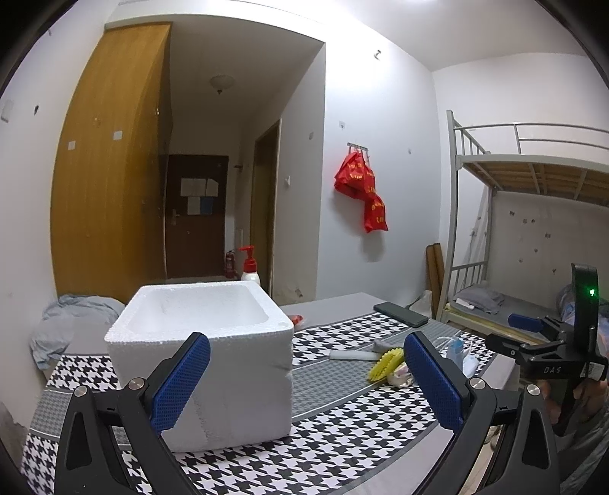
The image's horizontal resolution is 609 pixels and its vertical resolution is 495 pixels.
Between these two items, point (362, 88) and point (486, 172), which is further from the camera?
point (362, 88)

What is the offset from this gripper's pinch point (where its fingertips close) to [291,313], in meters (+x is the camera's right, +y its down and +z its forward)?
(-0.040, 0.097, 0.499)

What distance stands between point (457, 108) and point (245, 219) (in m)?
3.114

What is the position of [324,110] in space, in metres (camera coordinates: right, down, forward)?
(0.131, -1.095, 1.399)

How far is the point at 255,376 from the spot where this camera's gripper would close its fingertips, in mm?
106

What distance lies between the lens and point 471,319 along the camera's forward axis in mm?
1233

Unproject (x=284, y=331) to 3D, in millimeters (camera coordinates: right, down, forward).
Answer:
(-19, 59, 201)

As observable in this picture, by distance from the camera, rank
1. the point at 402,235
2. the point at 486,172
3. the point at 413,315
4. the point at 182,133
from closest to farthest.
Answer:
the point at 413,315 < the point at 486,172 < the point at 402,235 < the point at 182,133

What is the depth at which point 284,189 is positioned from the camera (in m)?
2.019

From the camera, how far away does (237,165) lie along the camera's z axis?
134.51 inches

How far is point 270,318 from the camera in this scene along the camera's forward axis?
219 millimetres

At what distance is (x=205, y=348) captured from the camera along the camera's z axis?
10.2 cm

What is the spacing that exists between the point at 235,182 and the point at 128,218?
107.78 inches

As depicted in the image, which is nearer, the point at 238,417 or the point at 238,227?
the point at 238,417

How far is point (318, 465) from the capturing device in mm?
191

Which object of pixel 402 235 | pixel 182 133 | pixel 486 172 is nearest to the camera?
pixel 486 172

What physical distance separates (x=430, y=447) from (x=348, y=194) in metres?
1.558

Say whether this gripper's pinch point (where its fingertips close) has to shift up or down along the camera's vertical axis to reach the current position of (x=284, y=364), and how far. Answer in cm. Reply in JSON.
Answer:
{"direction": "down", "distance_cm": 6.0}

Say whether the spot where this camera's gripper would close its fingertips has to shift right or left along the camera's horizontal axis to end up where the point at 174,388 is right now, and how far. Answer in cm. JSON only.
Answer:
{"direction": "left", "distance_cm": 5.1}

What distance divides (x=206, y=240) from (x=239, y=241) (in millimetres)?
624

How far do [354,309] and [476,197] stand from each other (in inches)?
85.07

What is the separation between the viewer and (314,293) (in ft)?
5.467

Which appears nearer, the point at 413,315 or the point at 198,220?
the point at 413,315

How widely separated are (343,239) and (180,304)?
146.6 centimetres

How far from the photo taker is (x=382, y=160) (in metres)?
1.729

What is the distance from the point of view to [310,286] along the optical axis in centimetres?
172.2

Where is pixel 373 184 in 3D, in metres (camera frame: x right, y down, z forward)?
(0.493, -0.588, 1.590)
